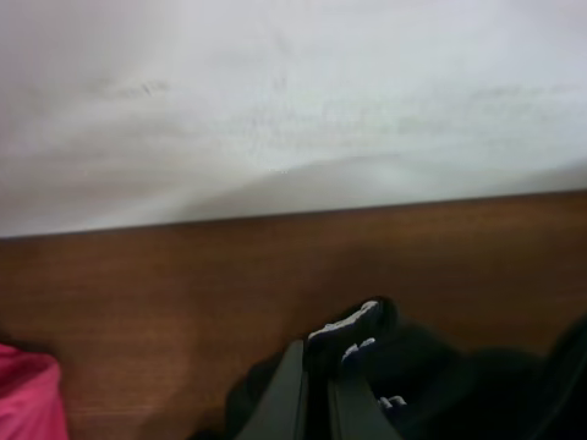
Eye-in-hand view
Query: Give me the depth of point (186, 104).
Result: approximately 20.5 cm
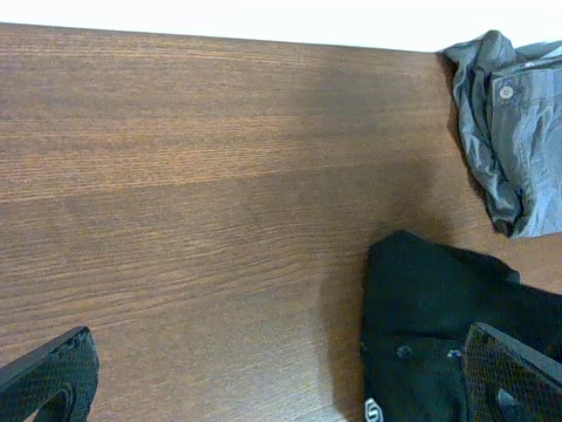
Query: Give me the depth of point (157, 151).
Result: approximately 33.5 cm
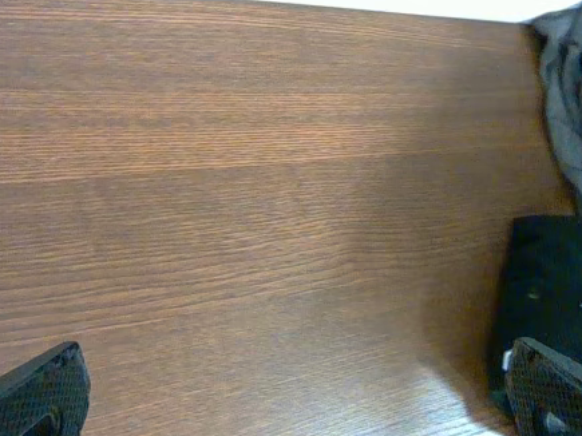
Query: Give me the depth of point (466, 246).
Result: approximately 40.6 cm
